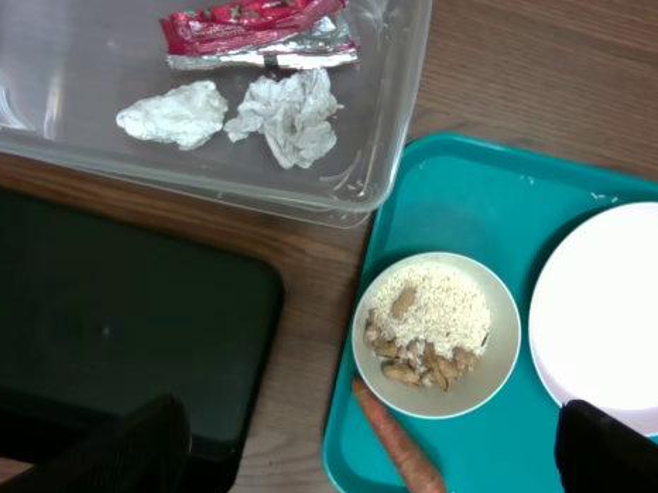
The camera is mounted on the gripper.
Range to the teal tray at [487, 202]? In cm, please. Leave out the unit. 36.4
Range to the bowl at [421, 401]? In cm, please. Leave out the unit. 33.9
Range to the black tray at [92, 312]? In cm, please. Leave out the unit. 35.5
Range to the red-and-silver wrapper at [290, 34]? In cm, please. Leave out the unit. 30.9
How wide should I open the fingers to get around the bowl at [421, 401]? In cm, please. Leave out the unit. 12.1
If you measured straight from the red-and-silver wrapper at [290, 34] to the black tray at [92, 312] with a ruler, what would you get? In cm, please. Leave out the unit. 25.7
